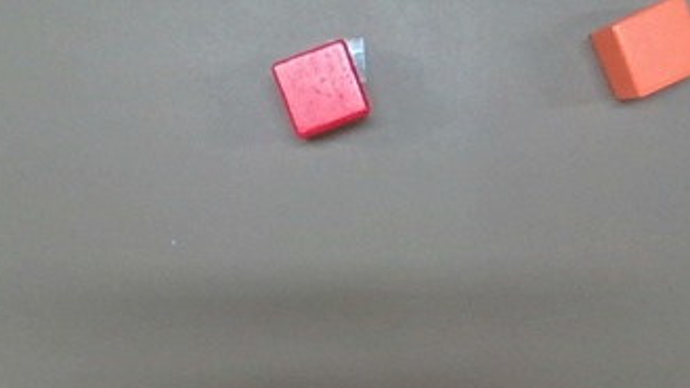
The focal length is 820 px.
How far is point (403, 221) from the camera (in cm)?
56.5
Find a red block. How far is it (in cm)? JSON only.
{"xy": [321, 87], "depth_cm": 50.9}
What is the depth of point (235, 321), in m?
0.572
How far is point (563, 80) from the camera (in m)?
0.555
